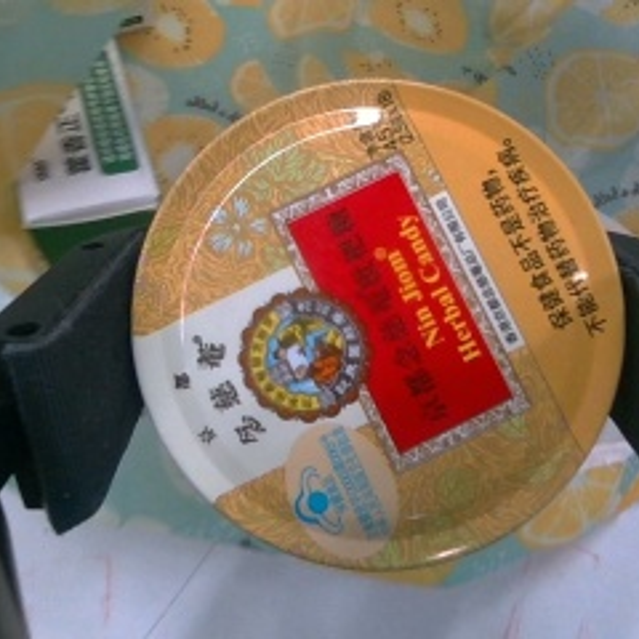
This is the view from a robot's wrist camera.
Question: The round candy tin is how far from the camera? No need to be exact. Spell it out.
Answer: Eight centimetres

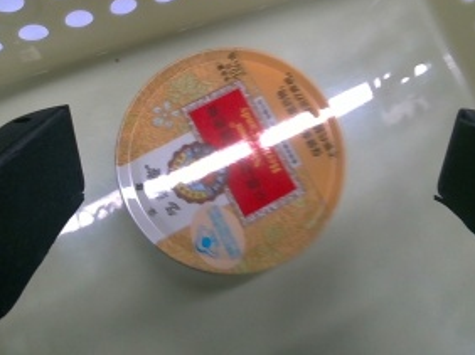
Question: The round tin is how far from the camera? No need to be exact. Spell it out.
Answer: Eleven centimetres

